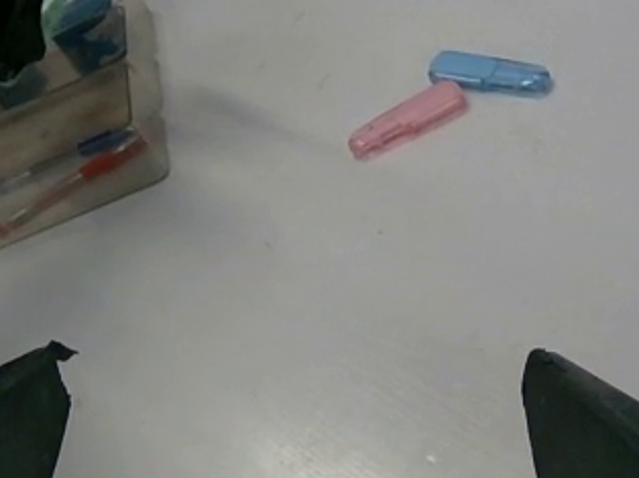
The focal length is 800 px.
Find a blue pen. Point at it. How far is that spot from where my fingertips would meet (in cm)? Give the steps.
Where the fingertips would meet: at (291, 369), depth: about 14.9 cm
Blue pen: at (483, 74), depth: about 54.2 cm
Ahead = object depth - fingertip depth = 54.2 - 14.9 = 39.3 cm
Right of the fingertips: about 11.5 cm
Down from the fingertips: about -15.0 cm
Total distance = sqrt(ahead^2 + right^2 + down^2) = sqrt(39.3^2 + 11.5^2 + (-15.0)^2) = 43.6 cm
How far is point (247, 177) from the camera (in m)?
0.579
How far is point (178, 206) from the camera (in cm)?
58.6
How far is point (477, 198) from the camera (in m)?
0.500
